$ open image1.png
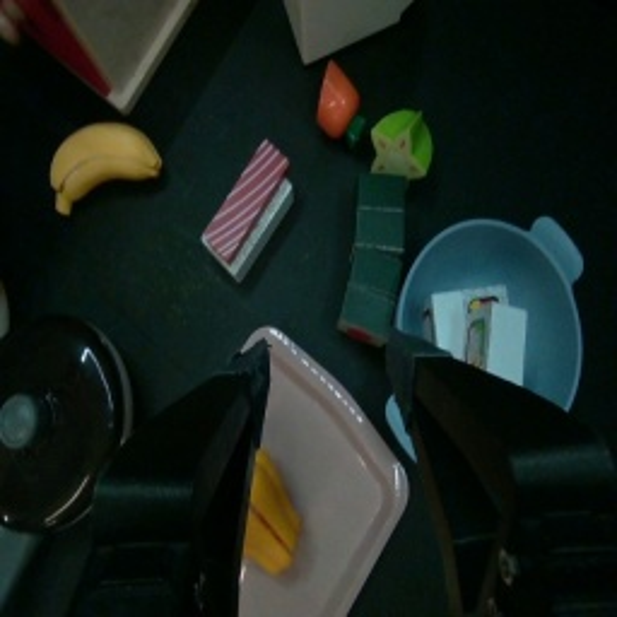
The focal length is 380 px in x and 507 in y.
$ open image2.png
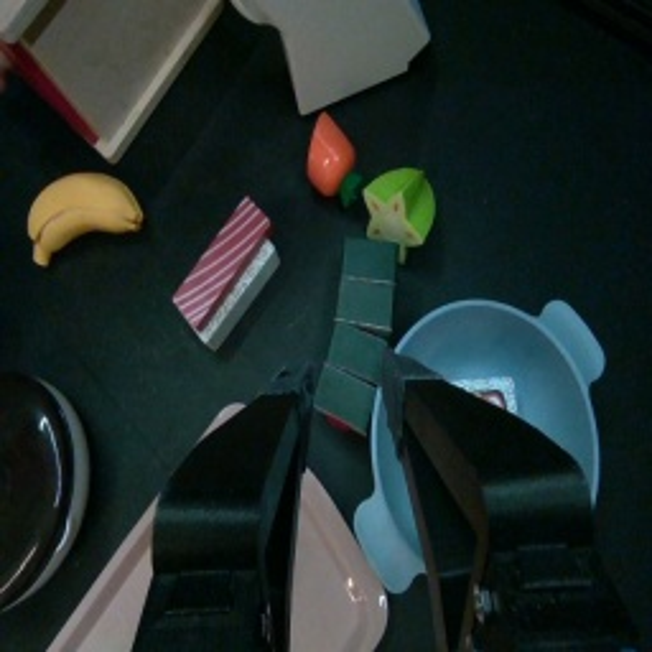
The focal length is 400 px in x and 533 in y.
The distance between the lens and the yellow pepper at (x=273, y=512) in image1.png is ten inches.
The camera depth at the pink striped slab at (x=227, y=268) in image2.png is eleven inches.
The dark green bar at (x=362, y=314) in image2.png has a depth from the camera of ten inches.
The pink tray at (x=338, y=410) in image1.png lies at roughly eleven inches from the camera.
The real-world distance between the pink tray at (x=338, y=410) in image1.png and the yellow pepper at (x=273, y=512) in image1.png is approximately three inches.
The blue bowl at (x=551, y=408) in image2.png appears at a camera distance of nine inches.
